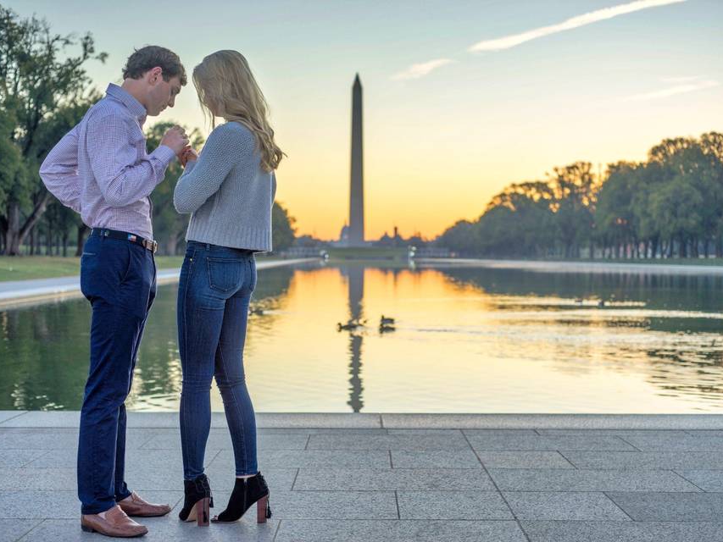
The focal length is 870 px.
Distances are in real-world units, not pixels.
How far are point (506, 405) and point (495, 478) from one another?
15.6ft

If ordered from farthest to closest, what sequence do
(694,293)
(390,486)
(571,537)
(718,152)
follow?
1. (718,152)
2. (694,293)
3. (390,486)
4. (571,537)

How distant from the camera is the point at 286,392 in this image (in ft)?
32.6

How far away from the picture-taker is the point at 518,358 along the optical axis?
1306cm

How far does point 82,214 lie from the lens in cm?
392

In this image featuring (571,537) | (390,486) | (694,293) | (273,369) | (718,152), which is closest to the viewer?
(571,537)

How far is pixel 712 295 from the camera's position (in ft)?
92.2

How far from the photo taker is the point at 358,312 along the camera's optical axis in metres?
21.1

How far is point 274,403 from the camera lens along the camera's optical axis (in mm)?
9302

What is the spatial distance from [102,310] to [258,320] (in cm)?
1495

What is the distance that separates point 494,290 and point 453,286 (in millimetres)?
3400

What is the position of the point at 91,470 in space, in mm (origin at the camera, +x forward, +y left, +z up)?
(3762, 1172, -865)

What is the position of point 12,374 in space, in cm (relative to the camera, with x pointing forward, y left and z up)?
(1064, 428, -127)

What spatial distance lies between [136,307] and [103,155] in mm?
674

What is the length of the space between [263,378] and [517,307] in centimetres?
1310

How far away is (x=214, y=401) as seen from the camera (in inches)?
374

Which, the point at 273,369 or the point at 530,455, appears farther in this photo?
the point at 273,369

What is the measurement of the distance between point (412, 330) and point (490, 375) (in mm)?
5761

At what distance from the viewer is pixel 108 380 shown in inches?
149

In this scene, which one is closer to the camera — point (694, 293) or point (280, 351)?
point (280, 351)

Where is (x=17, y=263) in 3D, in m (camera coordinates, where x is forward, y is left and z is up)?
(42.29, 16.77, 0.35)

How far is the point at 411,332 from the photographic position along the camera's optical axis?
16800mm
